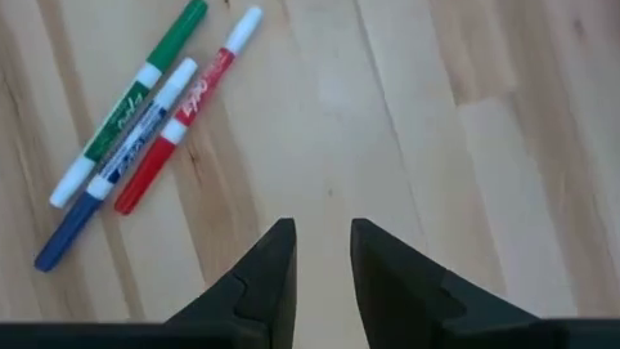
1. i need the depth for the spot at (59, 25)
Measure in m. Digits only.
0.215
2. Is the spot at (322, 120) nearer to the camera than the spot at (286, 290), or the other way round?
spot at (286, 290)
3. Where along the depth axis is the spot at (494, 112), counting from the camera (m)? Digits only.
0.271
4. When you look at this picture and think about how far things are from the camera, which would you say is nearer, the spot at (40, 16) or the spot at (537, 12)?
spot at (40, 16)
